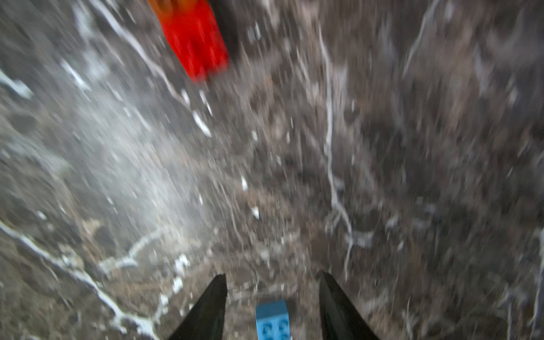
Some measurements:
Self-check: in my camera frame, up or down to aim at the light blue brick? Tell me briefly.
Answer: Needs to go down.
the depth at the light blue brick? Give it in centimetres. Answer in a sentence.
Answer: The depth is 18.8 centimeters.
